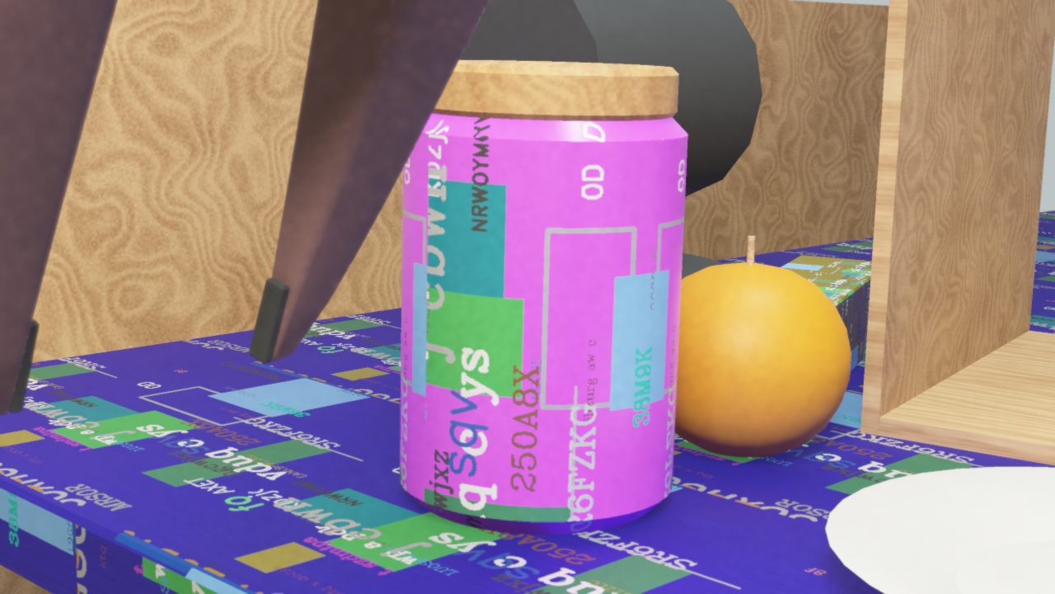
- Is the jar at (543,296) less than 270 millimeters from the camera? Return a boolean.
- False
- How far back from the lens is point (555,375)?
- Point (555,375) sits about 430 millimeters away.
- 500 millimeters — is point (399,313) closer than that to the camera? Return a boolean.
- False
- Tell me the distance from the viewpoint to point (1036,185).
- Its depth is about 720 millimeters.
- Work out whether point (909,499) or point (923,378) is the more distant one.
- The more distant is point (923,378).
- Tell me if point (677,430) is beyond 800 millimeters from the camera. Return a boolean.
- False
